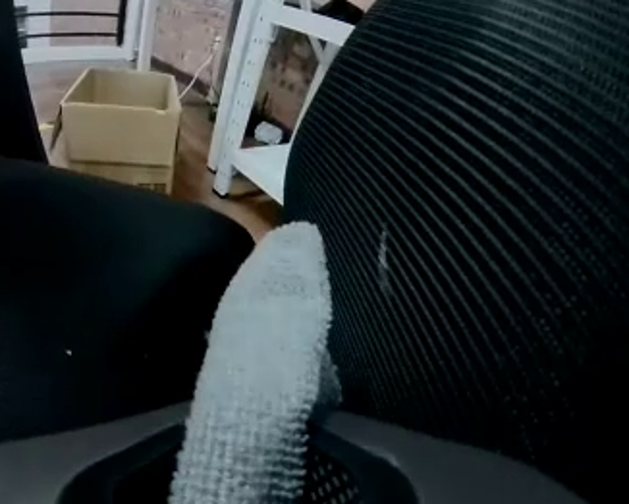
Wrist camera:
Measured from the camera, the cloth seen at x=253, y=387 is 7.2 cm away.
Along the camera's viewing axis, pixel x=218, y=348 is 7.9 cm out.
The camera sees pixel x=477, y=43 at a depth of 7.5 cm.
